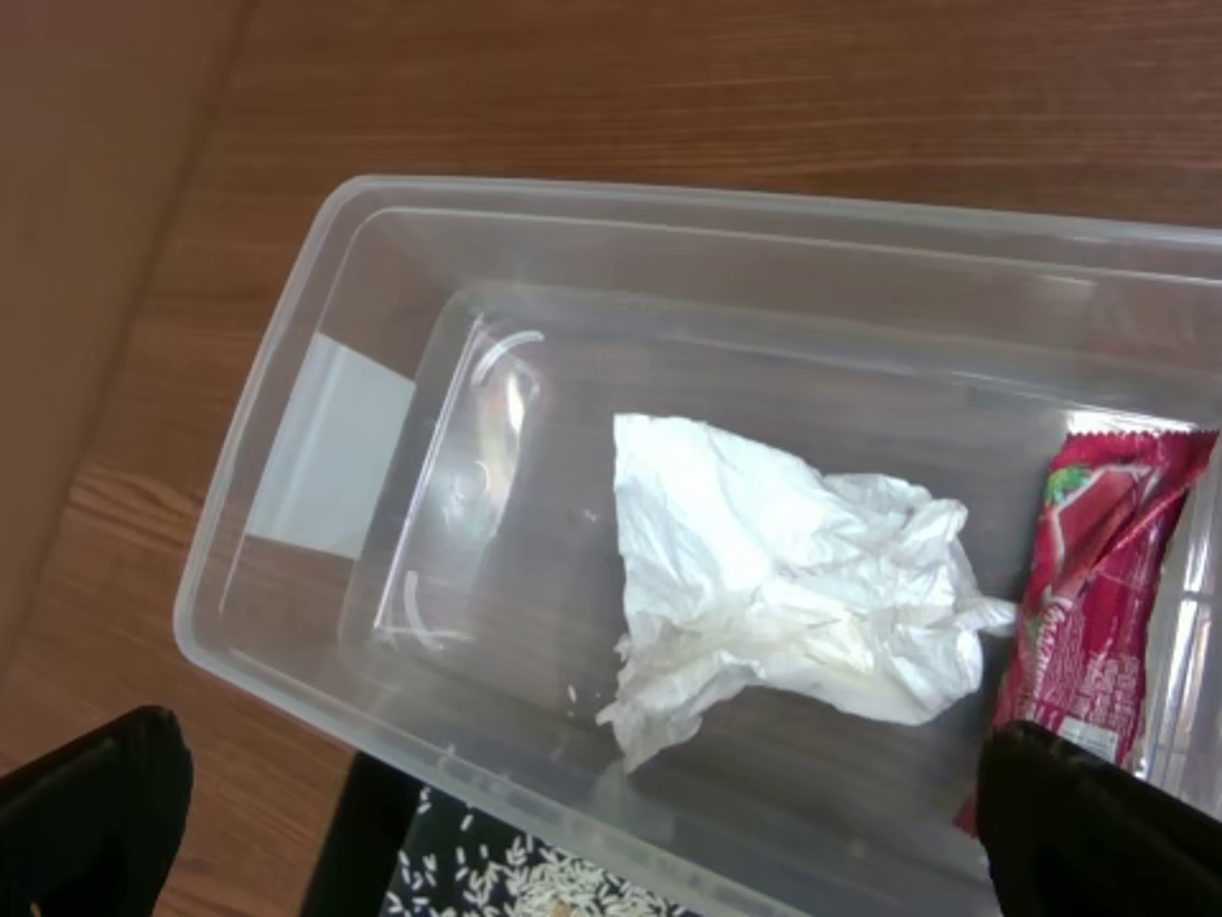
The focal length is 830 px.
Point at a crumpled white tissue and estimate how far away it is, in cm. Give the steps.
Location: (775, 599)
Endpoints: (624, 592), (1013, 615)
Span in the image = √((1013 − 624)² + (615 − 592)²) = 390 px
Physical span ≈ 12.3 cm
Distance from the camera = focal length × physical span ÷ span in the image = 830 × 12.3 ÷ 390 = 26.2 cm
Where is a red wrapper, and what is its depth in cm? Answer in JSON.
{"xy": [1095, 599], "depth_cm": 24.9}
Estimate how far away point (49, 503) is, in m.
0.495
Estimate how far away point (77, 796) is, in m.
0.075
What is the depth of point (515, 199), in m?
0.280
